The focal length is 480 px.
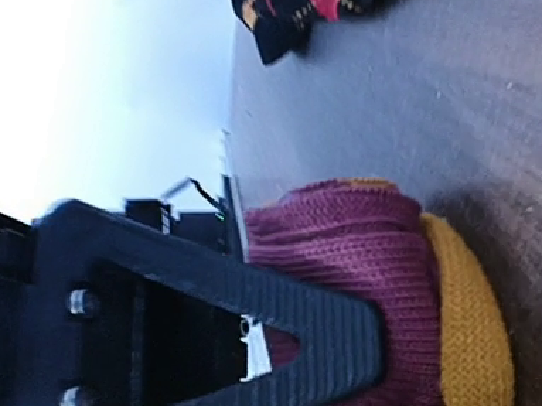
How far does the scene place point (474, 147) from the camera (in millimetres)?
90

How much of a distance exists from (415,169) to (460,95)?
27mm

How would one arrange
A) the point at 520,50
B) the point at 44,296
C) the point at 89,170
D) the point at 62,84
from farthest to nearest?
1. the point at 89,170
2. the point at 62,84
3. the point at 44,296
4. the point at 520,50

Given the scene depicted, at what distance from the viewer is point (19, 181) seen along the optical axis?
717 mm

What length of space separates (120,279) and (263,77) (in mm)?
274

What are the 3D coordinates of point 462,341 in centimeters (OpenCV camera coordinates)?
(3.3, 2.5, 7.7)

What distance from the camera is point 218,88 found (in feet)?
2.306

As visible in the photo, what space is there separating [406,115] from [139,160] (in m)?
0.665

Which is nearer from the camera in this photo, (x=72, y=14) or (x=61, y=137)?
(x=72, y=14)

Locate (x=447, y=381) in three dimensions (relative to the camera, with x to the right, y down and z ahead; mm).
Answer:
(30, 32, 76)

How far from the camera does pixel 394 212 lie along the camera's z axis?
0.290 ft

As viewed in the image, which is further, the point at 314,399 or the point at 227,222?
the point at 227,222

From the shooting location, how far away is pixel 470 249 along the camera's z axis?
92 mm

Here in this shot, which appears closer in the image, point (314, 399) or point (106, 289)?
point (314, 399)

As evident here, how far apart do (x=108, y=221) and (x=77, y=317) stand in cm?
2.3

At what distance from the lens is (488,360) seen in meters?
0.075

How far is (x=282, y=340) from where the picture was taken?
0.286 feet

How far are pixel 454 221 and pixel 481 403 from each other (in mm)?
41

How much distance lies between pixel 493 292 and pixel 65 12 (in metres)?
0.683

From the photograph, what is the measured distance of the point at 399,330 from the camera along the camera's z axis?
0.264 feet

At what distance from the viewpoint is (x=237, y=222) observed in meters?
0.519

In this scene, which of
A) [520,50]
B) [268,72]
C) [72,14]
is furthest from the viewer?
[72,14]

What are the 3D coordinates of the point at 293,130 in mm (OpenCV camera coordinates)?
(12, -39, 257)
